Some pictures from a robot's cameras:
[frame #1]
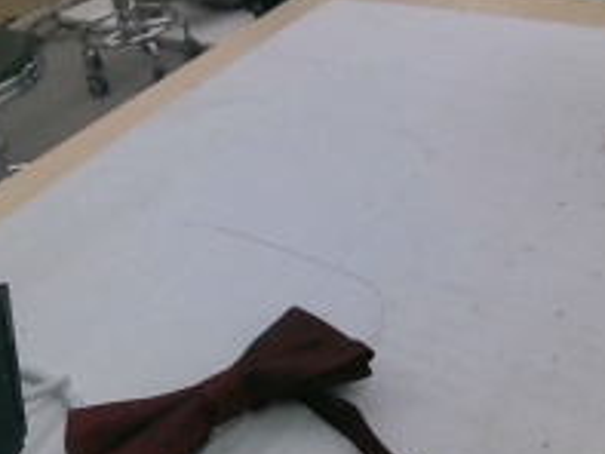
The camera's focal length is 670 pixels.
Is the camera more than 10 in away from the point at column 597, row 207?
yes
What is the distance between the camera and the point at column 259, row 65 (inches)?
20.8 in
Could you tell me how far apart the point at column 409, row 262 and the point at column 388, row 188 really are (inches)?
2.5 in
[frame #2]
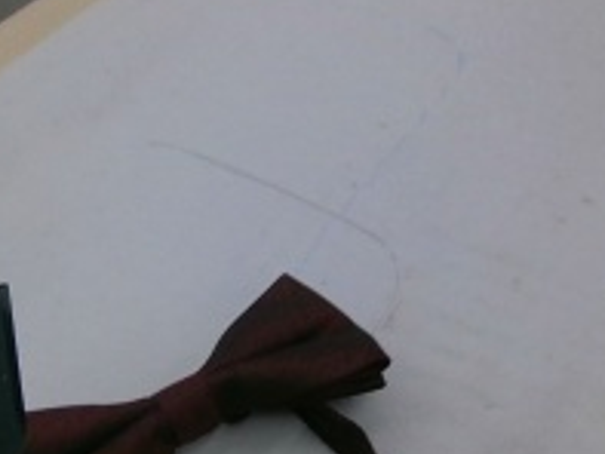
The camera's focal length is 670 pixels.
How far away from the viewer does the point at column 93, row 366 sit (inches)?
8.8 in
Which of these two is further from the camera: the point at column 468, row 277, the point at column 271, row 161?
the point at column 271, row 161
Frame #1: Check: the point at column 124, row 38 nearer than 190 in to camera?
yes
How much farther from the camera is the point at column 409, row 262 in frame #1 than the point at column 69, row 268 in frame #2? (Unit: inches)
3.0 in
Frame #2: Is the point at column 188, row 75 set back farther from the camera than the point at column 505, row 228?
yes
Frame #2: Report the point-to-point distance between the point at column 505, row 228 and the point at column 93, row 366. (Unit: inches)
6.2 in
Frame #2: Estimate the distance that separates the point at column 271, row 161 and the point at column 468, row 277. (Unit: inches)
3.8 in
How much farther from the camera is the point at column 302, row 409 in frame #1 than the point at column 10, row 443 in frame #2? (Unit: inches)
7.2 in
